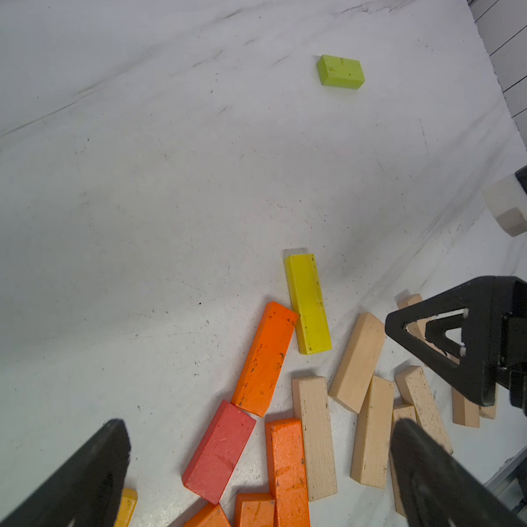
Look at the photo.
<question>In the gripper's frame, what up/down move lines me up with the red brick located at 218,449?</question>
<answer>down by 13.0 cm</answer>
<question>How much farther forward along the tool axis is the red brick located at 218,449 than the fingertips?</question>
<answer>7.9 cm</answer>
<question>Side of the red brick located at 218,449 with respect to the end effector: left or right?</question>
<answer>left</answer>
